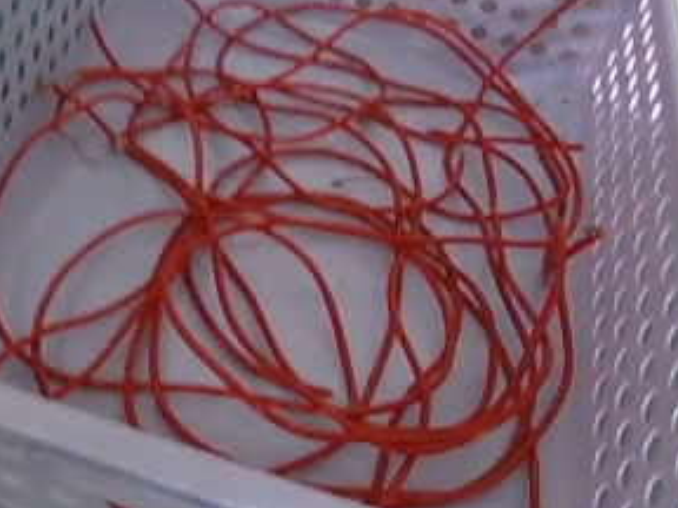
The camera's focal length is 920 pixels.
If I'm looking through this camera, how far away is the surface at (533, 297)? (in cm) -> 37.1 centimeters
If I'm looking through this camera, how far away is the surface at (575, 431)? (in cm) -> 31.9 centimeters
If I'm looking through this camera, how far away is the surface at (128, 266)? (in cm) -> 33.6 centimeters
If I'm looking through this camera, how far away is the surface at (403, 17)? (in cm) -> 47.0 centimeters
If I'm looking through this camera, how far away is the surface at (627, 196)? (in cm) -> 35.9 centimeters
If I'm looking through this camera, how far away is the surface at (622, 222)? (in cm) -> 35.3 centimeters
